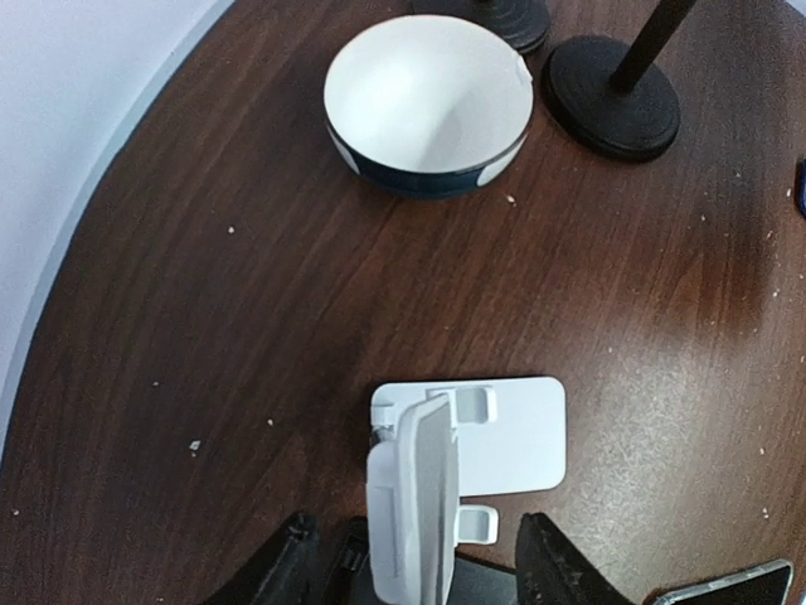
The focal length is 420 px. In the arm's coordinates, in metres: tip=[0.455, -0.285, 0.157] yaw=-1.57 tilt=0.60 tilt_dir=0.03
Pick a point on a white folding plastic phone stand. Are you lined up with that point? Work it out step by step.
White folding plastic phone stand: at (471, 437)
Spot straight below the gripper: (418, 535)
Gap right in the image ≈ 0.027 m
Gap up in the image ≈ 0.008 m
Image right, in the arm's axes = (cos(yaw), sin(yaw)) = (cos(-1.57), sin(-1.57)) = (0.001, -1.000)
Image up, in the arm's axes = (-sin(yaw), cos(yaw)) = (1.000, 0.001)
Move = gap right * image right + gap up * image up = 0.027 * (0.001, -1.000) + 0.008 * (1.000, 0.001) = (0.008, -0.027) m
New position = tip + move = (0.455, -0.285) + (0.008, -0.027) = (0.463, -0.312) m
Length of the move = sqrt(0.008^2 + (-0.027)^2) = 0.028 m
Lined up (within 0.02 m)? 0.028 >= 0.02, so no
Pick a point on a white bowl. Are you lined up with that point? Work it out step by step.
White bowl: at (430, 97)
Spot straight below the gripper: (418, 535)
Gap right in the image ≈ 0.004 m
Gap up in the image ≈ 0.192 m
Image right, in the arm's axes = (cos(yaw), sin(yaw)) = (cos(-1.57), sin(-1.57)) = (0.001, -1.000)
Image up, in the arm's axes = (-sin(yaw), cos(yaw)) = (1.000, 0.001)
Move = gap right * image right + gap up * image up = 0.004 * (0.001, -1.000) + 0.192 * (1.000, 0.001) = (0.192, -0.004) m
New position = tip + move = (0.455, -0.285) + (0.192, -0.004) = (0.647, -0.289) m
Length of the move = sqrt(0.192^2 + (-0.004)^2) = 0.192 m
Lined up (within 0.02 m)? 0.192 >= 0.02, so no
